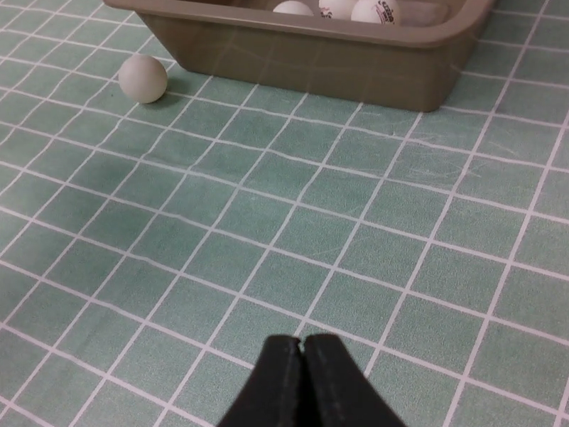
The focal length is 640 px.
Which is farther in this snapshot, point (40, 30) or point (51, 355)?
point (40, 30)

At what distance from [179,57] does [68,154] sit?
127mm

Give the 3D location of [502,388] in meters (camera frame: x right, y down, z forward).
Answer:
(0.114, 0.092, 0.337)

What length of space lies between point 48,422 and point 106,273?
10.7 centimetres

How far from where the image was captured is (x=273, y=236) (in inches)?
17.40

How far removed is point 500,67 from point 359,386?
0.45 meters

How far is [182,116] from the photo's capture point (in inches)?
21.59

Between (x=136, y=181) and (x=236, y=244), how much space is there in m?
0.12

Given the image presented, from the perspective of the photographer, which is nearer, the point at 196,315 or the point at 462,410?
the point at 462,410

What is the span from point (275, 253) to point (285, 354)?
32.6 cm

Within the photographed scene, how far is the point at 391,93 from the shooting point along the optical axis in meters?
0.48

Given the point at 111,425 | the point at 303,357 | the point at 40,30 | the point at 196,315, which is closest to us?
the point at 303,357

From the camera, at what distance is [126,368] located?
0.40 meters

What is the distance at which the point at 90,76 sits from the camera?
619 mm

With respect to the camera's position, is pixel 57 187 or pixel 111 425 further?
pixel 57 187

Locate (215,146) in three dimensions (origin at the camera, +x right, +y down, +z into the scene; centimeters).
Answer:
(-5.5, -5.3, 51.3)

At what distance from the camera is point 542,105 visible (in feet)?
1.52

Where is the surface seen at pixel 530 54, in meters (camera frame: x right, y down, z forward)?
(0.189, -0.122, 0.499)

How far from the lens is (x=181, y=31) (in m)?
0.52

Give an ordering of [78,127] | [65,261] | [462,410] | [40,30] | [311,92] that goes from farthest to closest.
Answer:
[40,30], [78,127], [311,92], [65,261], [462,410]

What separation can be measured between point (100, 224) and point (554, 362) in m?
0.32

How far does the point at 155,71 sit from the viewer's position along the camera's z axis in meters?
0.54

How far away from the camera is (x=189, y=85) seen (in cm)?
57.3
